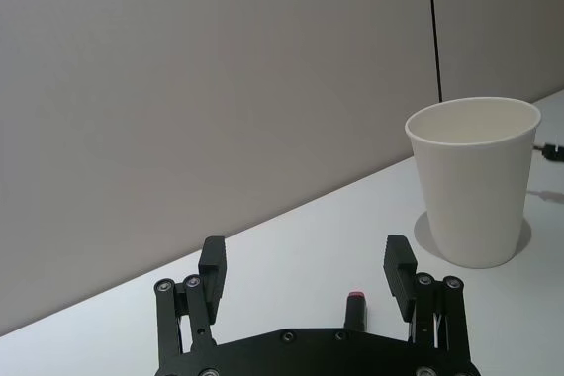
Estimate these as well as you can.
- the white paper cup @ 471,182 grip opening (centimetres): 7.6
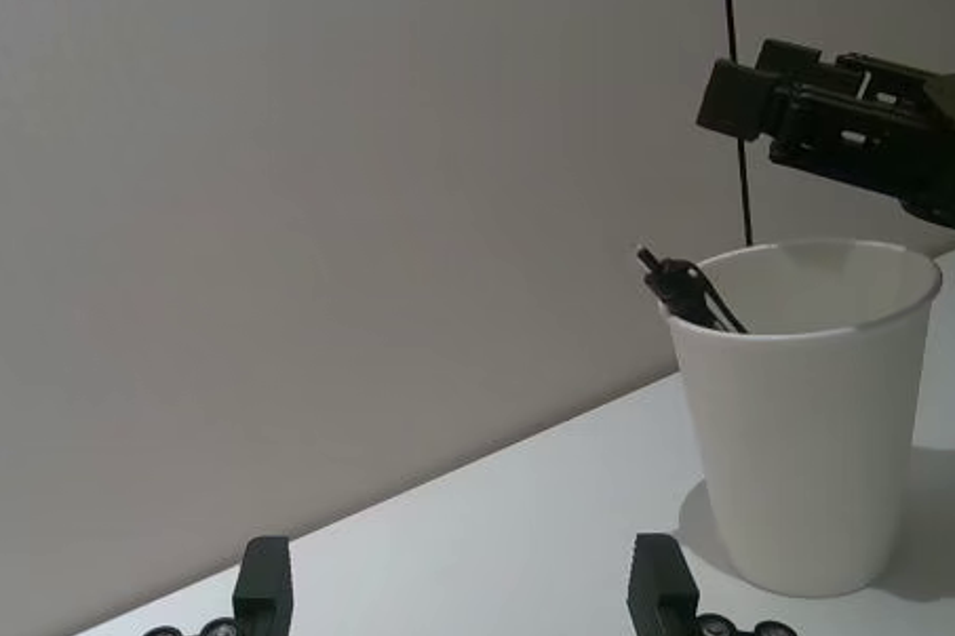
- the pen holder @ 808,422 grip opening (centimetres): 7.2
